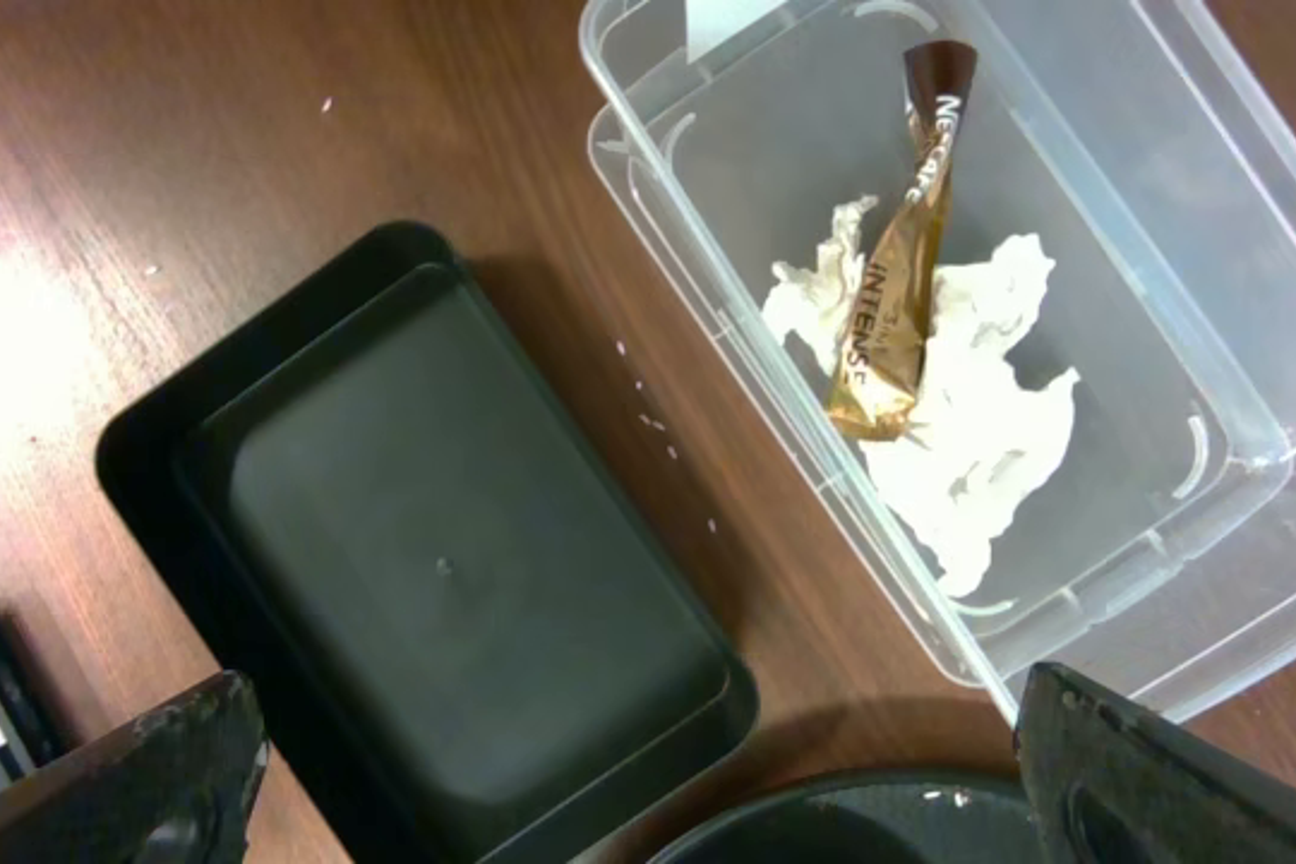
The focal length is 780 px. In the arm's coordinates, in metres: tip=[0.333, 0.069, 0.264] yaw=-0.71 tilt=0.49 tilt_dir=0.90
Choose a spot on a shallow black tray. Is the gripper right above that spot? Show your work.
Shallow black tray: pixel (414, 565)
Going straight down, the gripper lands at: (655, 526)
Error right in the image ≈ -0.115 m
Error up in the image ≈ -0.020 m
Image right, in the arm's axes = (cos(yaw), sin(yaw)) = (cos(-0.71), sin(-0.71)) = (0.758, -0.652)
Image up, in the arm's axes = (-sin(yaw), cos(yaw)) = (0.652, 0.758)
Move = error right × image right + error up × image up = -0.115 × (0.758, -0.652) + (-0.020) × (0.652, 0.758) = (-0.100, 0.060) m
Goal = tip + move = (0.333, 0.069) + (-0.100, 0.060) = (0.233, 0.129) m
Distance to move = √((-0.100)² + 0.060²) = 0.117 m
Lined up (within 0.02 m)? 0.117 ≥ 0.02, so no
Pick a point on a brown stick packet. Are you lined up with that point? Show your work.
Brown stick packet: pixel (877, 375)
Going straight down, the gripper lands at: (655, 526)
Error right in the image ≈ 0.094 m
Error up in the image ≈ 0.068 m
Image right, in the arm's axes = (cos(yaw), sin(yaw)) = (cos(-0.71), sin(-0.71)) = (0.758, -0.652)
Image up, in the arm's axes = (-sin(yaw), cos(yaw)) = (0.652, 0.758)
Move = error right × image right + error up × image up = 0.094 × (0.758, -0.652) + 0.068 × (0.652, 0.758) = (0.116, -0.010) m
Goal = tip + move = (0.333, 0.069) + (0.116, -0.010) = (0.449, 0.059) m
Distance to move = √(0.116² + (-0.010)²) = 0.116 m
Lined up (within 0.02 m)? 0.116 ≥ 0.02, so no
